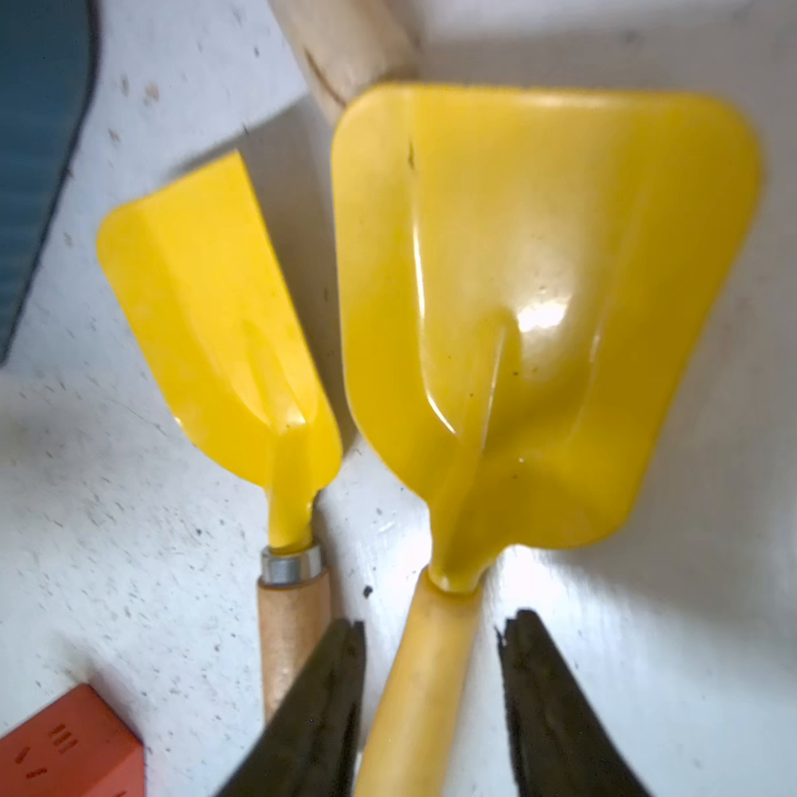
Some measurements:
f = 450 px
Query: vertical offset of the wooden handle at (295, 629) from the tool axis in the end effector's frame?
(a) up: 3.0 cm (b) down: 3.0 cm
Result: b
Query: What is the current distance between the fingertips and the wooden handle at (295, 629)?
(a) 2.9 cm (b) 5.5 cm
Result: b
